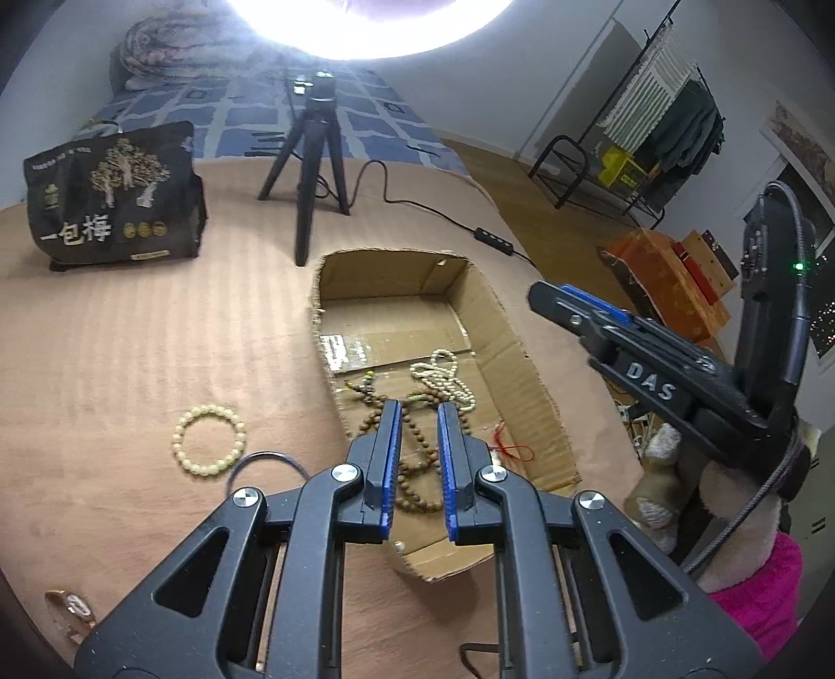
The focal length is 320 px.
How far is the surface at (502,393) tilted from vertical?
About 11°.
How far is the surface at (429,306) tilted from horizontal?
About 1°.
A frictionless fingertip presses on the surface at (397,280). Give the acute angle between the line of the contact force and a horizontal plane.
About 10°.
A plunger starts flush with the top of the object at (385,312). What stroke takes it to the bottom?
About 6 cm.
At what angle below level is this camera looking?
About 50°.
